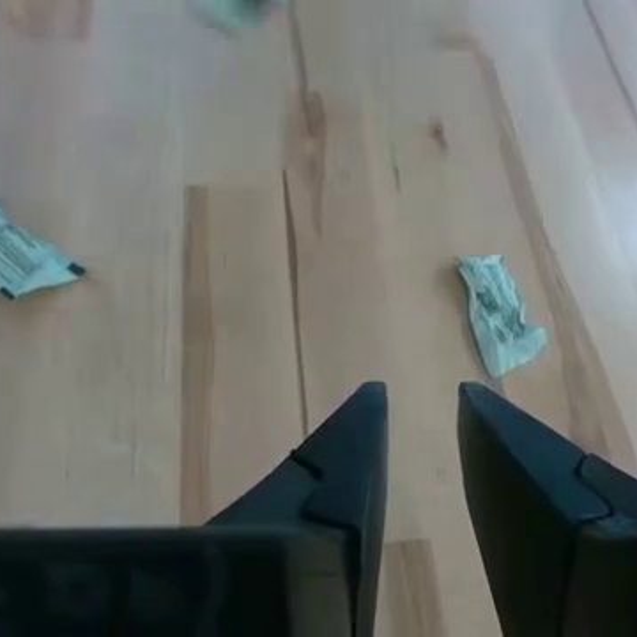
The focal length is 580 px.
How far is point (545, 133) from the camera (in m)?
0.328
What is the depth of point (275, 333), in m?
0.230
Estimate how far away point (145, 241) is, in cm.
23.3
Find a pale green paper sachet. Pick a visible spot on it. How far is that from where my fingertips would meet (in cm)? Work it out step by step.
Where the fingertips would meet: at (434, 414), depth ≈ 10.9 cm
Pale green paper sachet: at (512, 338), depth ≈ 25.3 cm
Ahead = object depth - fingertip depth = 25.3 - 10.9 = 14.4 cm
Right of the fingertips ≈ 4.8 cm
Down from the fingertips ≈ -0.9 cm
Distance = √(ahead² + right² + down²) = √(14.4² + 4.8² + (-0.9)²) = 15.2 cm
